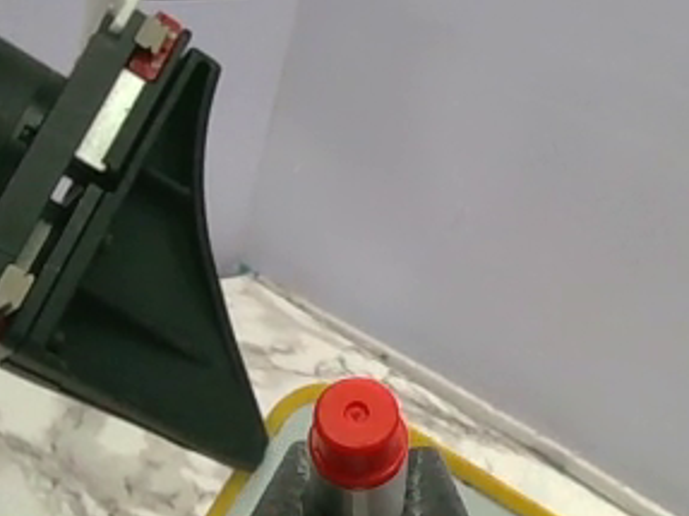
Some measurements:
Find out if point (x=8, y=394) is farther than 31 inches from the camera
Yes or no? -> no
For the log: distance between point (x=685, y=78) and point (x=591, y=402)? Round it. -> approximately 10 inches
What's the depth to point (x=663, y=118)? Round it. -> approximately 26 inches
